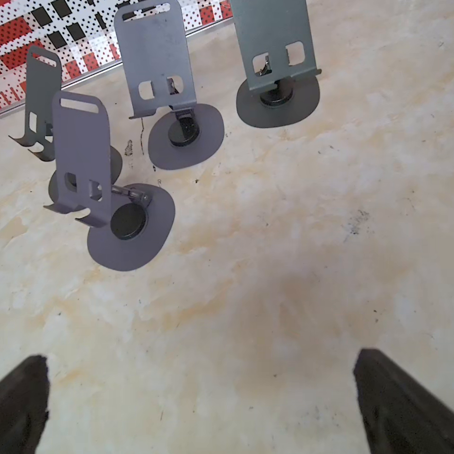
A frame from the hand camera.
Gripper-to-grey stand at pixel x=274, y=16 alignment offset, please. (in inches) Right 2.4 in / up 3.7 in.
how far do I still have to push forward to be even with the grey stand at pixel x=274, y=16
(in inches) Roughly 9.0 in.
